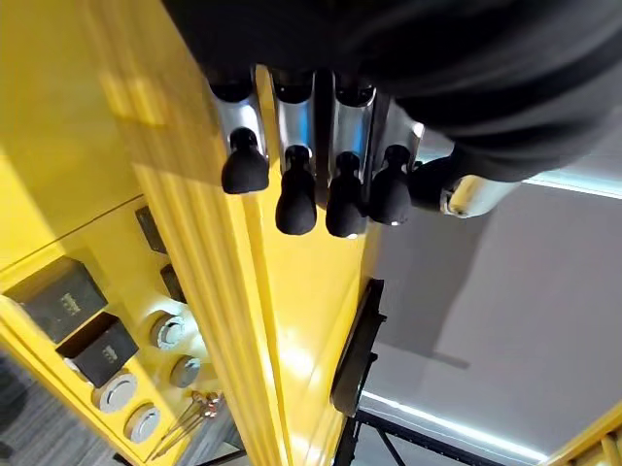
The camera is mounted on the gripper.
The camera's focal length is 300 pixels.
1. How far does the camera sit from the spot at pixel 338,308 in inches? Round it.
16
2. Where along the depth axis is the spot at pixel 367,337, counting from the camera in inches? Round it.
21
3. Can you tell me which is farther away, the spot at pixel 418,346 or the spot at pixel 263,179?
spot at pixel 418,346
4. Give an estimate of the distance between the spot at pixel 437,417 and the spot at pixel 338,308. Use inches. Round it.
53
5. How far is the spot at pixel 181,148 from me, looking through this camera in inches? Round it.
5
6. Now find how far the spot at pixel 418,346 is from the spot at pixel 263,179. Use inches. Round it.
49
